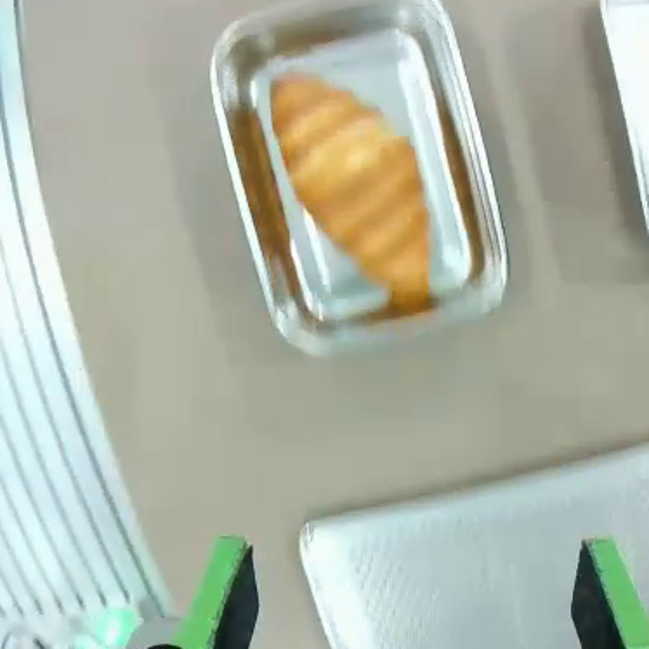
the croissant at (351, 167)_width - 64 millimeters
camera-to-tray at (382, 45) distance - 335 millimeters
